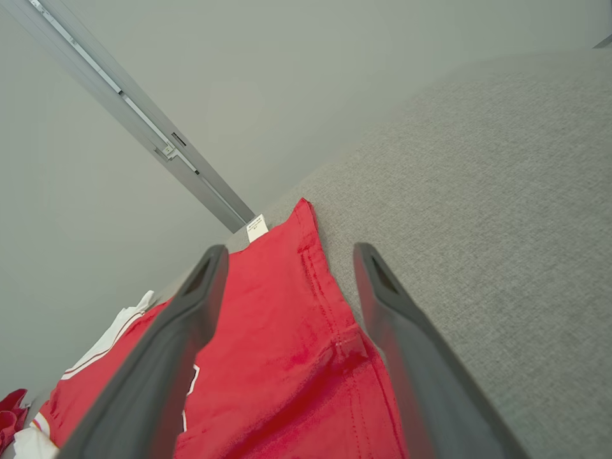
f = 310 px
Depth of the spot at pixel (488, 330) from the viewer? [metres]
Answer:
0.167 m.
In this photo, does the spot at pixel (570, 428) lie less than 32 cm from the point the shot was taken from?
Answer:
Yes.
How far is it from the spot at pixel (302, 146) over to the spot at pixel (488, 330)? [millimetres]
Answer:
570 mm.
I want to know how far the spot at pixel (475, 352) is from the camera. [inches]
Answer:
6.4 in.
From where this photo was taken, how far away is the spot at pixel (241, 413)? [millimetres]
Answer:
196 mm.
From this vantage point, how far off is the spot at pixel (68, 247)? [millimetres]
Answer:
626 mm.
